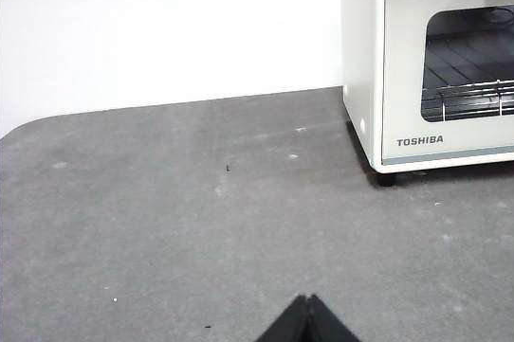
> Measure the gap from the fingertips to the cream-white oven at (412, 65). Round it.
27 centimeters
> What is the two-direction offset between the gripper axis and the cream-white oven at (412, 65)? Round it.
8 centimeters right, 7 centimeters up
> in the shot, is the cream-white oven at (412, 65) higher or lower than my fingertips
higher
